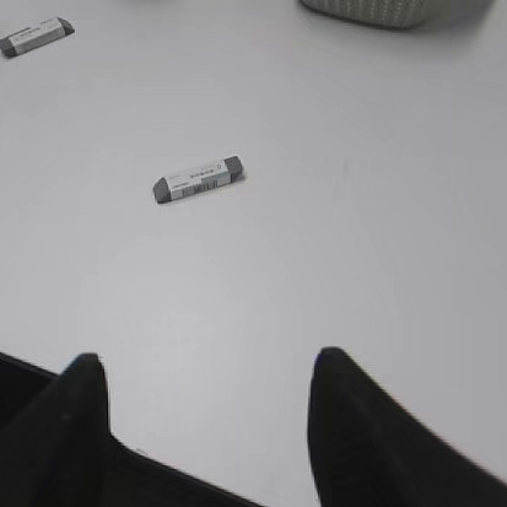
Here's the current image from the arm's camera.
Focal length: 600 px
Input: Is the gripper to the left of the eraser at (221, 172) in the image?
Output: Yes
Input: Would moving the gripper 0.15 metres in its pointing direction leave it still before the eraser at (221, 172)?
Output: Yes
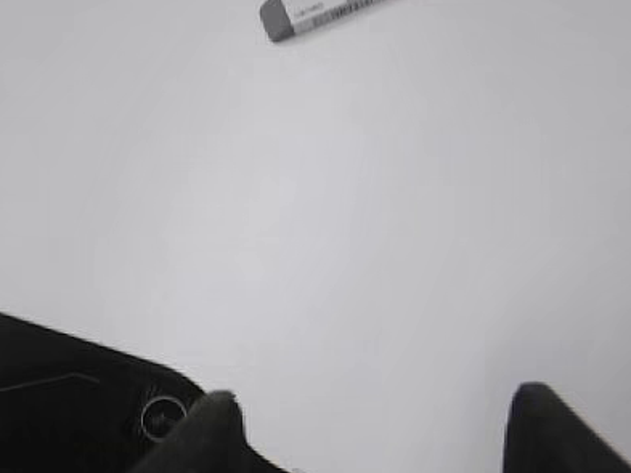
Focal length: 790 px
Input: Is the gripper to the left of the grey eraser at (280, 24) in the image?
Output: No
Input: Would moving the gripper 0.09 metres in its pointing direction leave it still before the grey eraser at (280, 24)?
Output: Yes
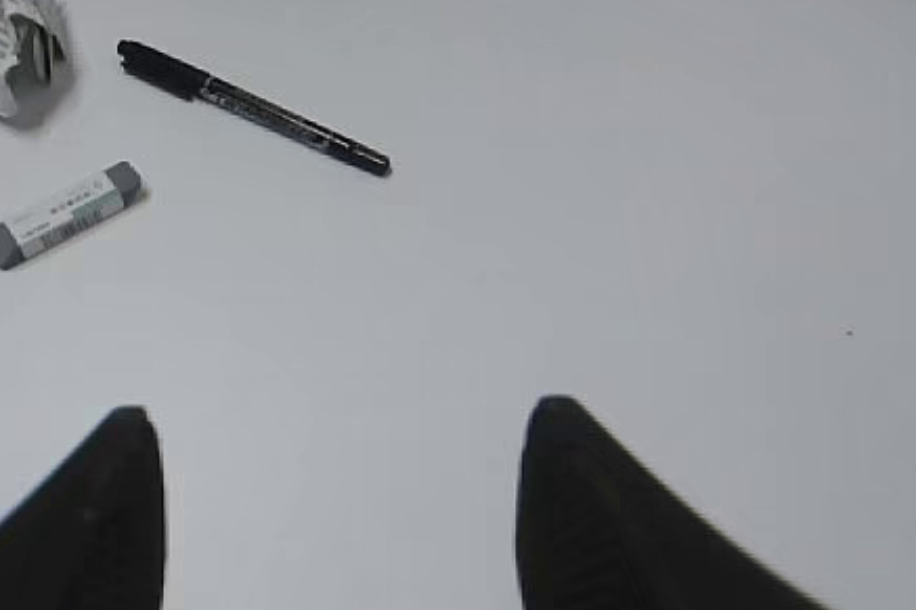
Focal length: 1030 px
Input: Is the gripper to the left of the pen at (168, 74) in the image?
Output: No
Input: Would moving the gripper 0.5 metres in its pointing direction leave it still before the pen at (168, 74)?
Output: No
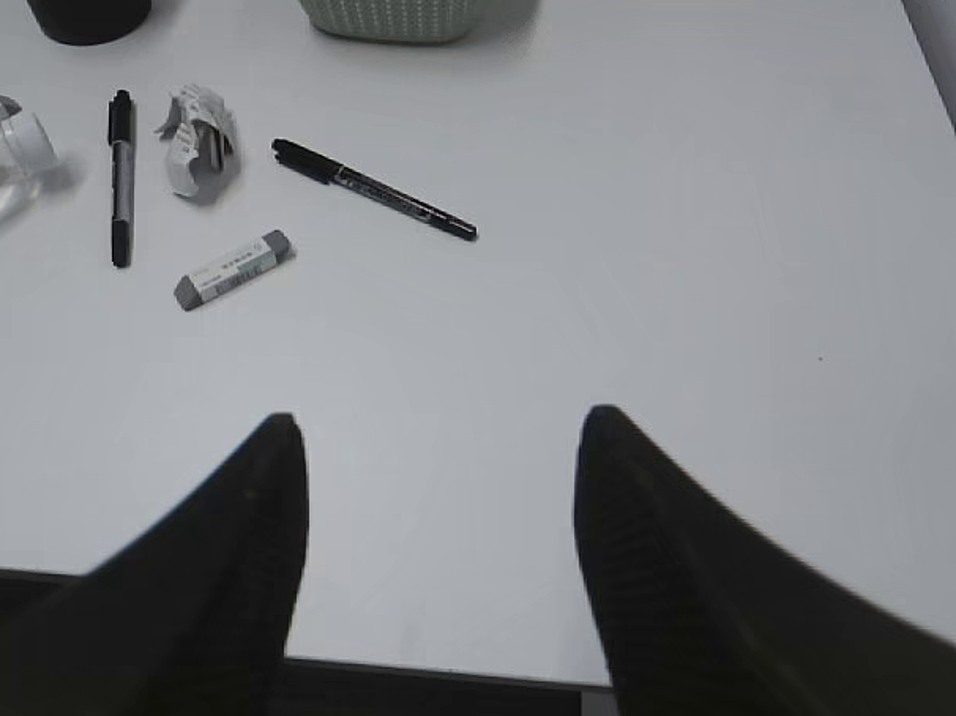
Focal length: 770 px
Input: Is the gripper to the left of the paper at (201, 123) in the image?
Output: No
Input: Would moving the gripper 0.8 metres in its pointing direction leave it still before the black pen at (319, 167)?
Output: No
